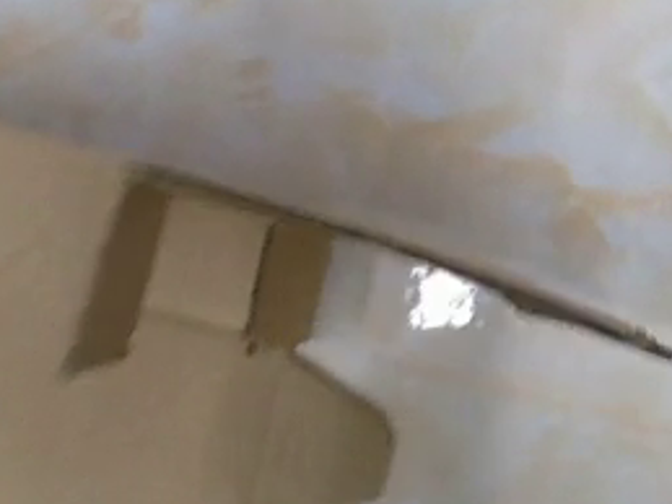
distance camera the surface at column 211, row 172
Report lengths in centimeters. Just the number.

19.5

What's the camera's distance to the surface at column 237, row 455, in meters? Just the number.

0.193

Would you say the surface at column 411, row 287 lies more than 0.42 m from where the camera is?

Nope

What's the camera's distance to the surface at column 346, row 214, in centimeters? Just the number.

18.9

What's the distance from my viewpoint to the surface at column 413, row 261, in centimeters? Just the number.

18.6

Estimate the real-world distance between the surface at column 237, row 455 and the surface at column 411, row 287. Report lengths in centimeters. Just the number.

4.6

